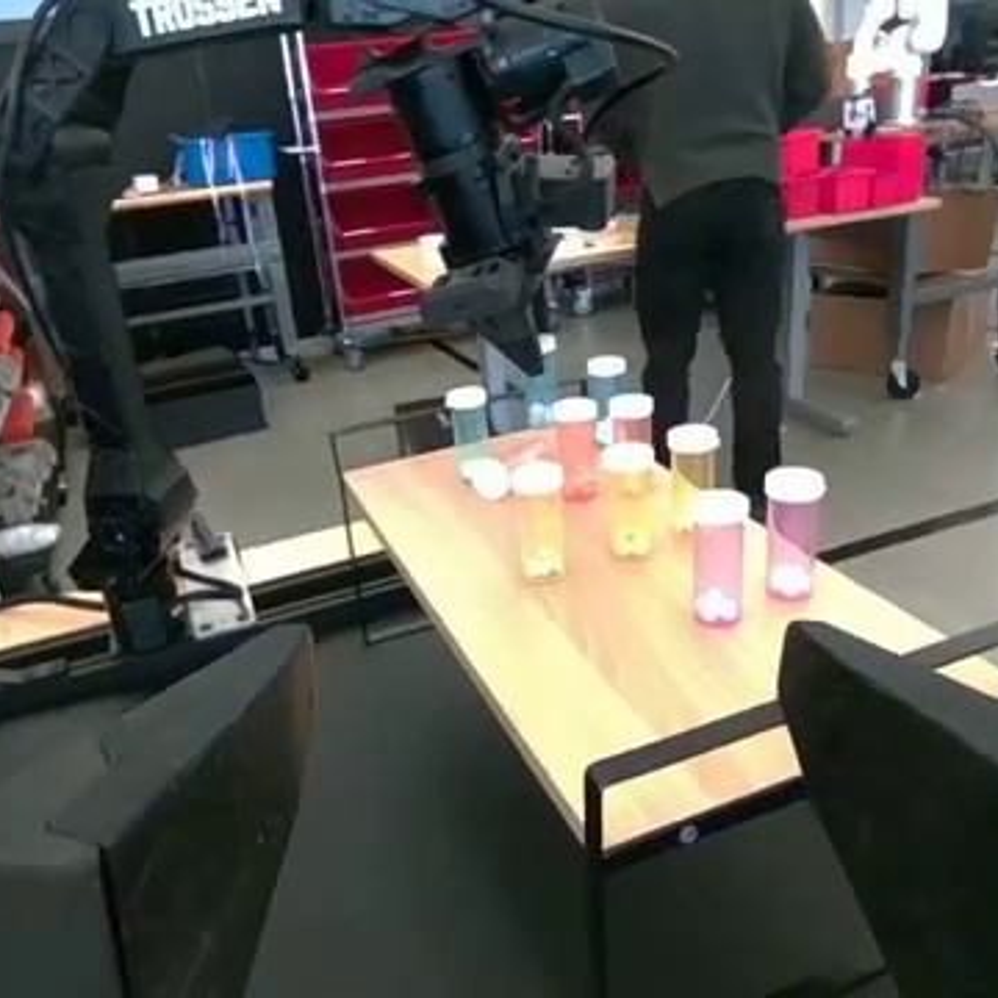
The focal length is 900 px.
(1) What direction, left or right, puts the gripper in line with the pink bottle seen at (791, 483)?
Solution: right
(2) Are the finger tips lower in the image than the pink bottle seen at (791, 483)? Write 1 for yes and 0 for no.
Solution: 1
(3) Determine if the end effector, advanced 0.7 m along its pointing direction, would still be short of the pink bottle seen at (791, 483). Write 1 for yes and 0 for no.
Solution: 0
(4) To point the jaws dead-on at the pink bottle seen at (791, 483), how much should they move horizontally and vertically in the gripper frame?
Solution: 0.145 m right, then 0.083 m down
